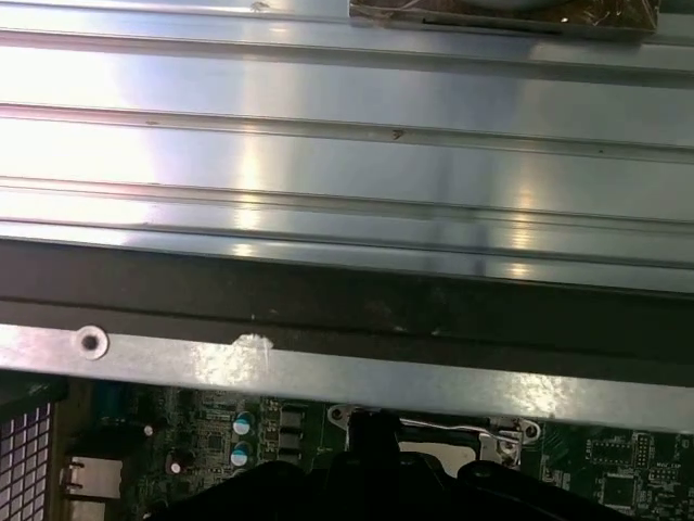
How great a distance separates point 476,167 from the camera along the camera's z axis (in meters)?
0.235

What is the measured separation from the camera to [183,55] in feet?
0.761

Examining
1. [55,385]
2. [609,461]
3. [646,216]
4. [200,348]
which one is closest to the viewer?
[200,348]

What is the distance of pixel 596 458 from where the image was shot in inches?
8.24

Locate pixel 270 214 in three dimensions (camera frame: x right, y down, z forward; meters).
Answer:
(-0.041, -0.029, 0.238)

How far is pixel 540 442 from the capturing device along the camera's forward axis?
0.689 ft

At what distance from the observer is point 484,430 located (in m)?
0.205

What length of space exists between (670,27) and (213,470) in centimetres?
33.4

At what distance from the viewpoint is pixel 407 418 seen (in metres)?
0.208

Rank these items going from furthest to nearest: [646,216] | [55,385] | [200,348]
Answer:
1. [646,216]
2. [55,385]
3. [200,348]

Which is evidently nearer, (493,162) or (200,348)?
(200,348)

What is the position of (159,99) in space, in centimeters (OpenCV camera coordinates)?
(-10.0, -9.0, 23.0)

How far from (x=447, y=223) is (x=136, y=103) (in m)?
0.181

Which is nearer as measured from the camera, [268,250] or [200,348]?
[200,348]

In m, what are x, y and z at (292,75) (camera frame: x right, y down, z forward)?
(-0.029, -0.105, 0.235)

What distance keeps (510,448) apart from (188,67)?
0.844 ft

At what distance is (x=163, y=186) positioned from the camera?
9.23 inches

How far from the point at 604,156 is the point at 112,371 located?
257mm

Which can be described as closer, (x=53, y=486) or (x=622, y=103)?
(x=53, y=486)

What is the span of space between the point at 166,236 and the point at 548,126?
0.217 metres

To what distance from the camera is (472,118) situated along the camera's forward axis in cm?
23.4

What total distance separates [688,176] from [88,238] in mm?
330

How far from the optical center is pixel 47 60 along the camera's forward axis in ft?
0.752
